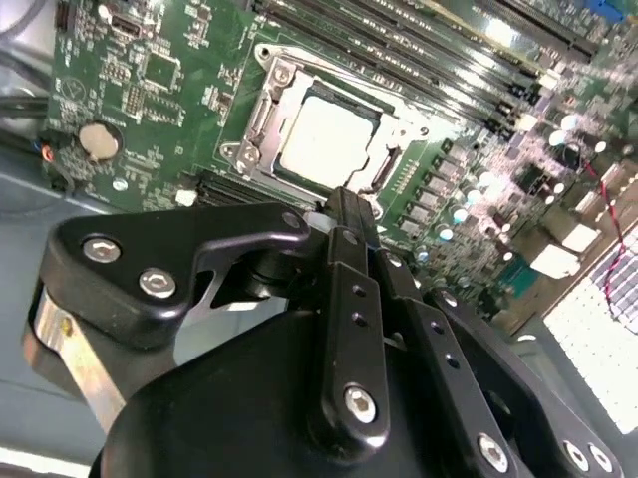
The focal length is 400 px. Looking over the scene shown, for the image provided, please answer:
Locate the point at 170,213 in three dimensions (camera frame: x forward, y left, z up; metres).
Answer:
(0.090, 0.034, 0.005)

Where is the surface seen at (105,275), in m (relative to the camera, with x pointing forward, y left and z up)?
(0.067, 0.036, -0.007)

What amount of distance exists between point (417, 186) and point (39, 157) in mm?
231

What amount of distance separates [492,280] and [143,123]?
24.1cm

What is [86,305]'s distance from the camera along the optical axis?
0.224ft

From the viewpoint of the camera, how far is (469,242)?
25.5 centimetres

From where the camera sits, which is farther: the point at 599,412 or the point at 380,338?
the point at 599,412

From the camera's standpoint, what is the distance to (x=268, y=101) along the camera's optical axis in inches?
7.99

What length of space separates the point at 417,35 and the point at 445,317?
0.15 m

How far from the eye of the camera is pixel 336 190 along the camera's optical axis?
0.16 meters

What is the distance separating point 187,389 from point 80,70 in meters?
0.21

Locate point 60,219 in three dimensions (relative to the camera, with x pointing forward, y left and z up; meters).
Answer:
(0.217, 0.142, 0.010)

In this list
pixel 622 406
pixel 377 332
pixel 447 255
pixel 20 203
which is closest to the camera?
pixel 377 332

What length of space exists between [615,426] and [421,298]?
0.482ft

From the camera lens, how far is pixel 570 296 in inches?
9.00

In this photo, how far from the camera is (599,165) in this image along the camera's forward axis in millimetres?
219

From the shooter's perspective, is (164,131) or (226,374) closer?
(226,374)

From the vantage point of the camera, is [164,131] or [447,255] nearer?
[164,131]

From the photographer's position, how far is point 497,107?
0.679 feet

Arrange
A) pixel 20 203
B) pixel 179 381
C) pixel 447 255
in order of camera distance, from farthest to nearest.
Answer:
1. pixel 447 255
2. pixel 20 203
3. pixel 179 381

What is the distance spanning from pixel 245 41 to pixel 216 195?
0.09 m

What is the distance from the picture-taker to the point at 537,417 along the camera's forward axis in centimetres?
8.4

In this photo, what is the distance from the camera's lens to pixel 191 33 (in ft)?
0.63
